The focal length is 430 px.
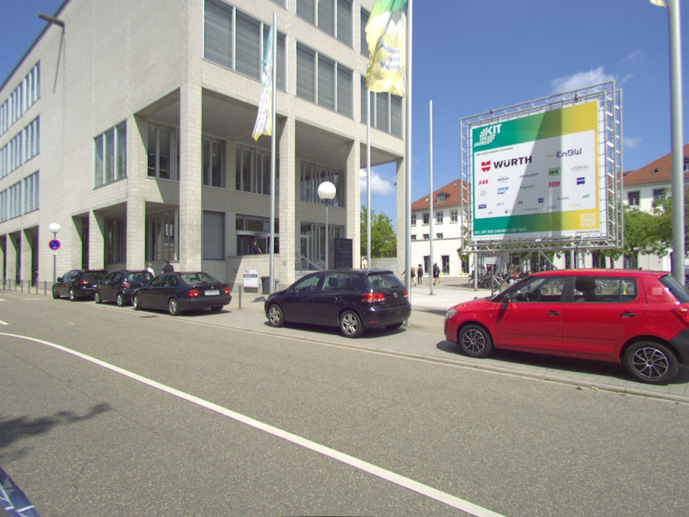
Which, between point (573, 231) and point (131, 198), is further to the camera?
point (131, 198)

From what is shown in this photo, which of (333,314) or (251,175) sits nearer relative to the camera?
(333,314)

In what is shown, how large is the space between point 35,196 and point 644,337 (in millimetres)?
39995

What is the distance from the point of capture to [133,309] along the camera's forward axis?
15.7 m

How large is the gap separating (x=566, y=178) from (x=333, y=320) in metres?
6.29

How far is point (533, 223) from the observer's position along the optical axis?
10583mm

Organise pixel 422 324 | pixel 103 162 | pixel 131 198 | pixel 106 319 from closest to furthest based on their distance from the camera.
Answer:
pixel 422 324 < pixel 106 319 < pixel 131 198 < pixel 103 162

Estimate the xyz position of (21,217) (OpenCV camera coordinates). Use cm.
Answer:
(-2729, -333, 3548)

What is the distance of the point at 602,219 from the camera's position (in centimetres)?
967

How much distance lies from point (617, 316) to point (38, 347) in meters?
9.73

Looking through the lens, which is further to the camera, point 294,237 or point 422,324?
point 294,237

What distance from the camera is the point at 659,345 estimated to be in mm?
5803

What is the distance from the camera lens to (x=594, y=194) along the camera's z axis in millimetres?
9773

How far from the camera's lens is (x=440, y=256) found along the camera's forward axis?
2289 inches

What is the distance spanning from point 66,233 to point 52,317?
1679 cm

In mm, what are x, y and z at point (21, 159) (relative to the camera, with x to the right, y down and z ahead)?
(-28967, -8612, 37607)

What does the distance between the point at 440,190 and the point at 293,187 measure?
57106mm

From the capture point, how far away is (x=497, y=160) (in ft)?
36.7

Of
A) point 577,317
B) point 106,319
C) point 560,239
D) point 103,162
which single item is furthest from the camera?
point 103,162

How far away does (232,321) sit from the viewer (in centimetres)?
1241

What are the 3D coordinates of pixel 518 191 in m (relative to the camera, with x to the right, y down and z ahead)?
(4.32, -1.63, 10.84)

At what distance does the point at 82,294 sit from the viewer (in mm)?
19375

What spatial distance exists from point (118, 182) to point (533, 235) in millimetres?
20460
